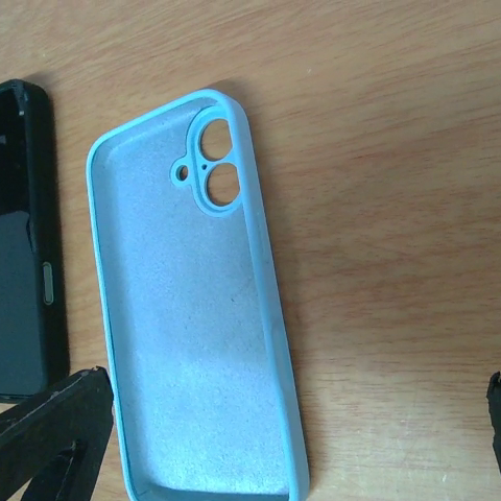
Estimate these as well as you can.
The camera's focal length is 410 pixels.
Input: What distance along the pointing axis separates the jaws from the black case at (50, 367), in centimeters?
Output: Around 6.8 cm
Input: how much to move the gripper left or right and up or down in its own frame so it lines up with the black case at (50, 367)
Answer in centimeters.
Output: 11.1 cm left, then 5.6 cm down
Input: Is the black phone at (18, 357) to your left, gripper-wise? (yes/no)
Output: Yes
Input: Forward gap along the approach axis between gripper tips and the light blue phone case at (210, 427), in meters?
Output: Around 0.038 m
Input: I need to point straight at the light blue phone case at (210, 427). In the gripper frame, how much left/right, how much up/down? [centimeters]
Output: 3.4 cm left, then 5.7 cm down
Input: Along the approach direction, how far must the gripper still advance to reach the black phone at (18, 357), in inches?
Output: Around 2.9 in
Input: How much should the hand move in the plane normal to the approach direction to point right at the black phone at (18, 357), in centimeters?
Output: 13.0 cm left, then 5.5 cm down
